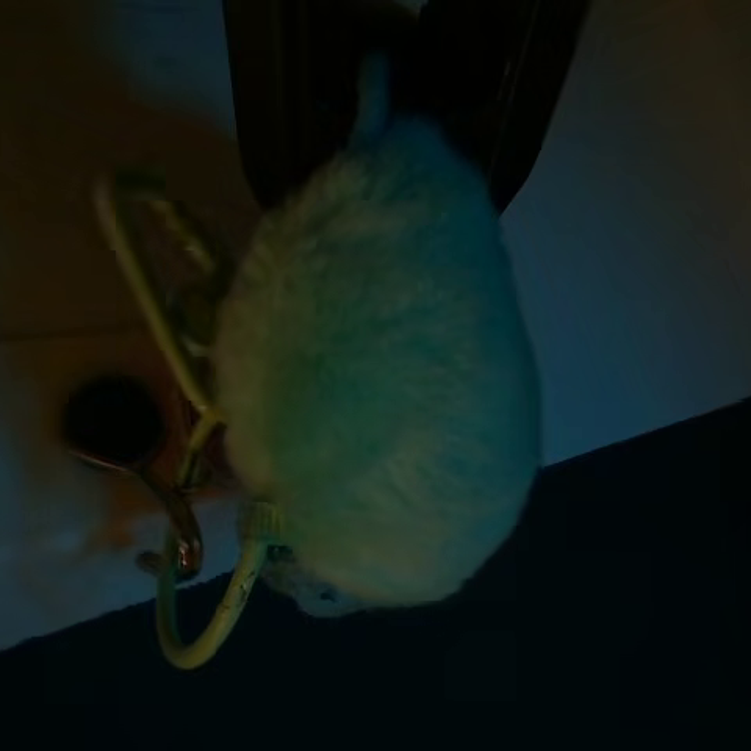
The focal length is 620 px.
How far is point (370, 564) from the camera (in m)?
0.070
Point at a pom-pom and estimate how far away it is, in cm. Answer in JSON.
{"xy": [380, 393], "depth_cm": 6.4}
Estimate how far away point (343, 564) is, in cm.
7.1
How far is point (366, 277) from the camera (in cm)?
6.5
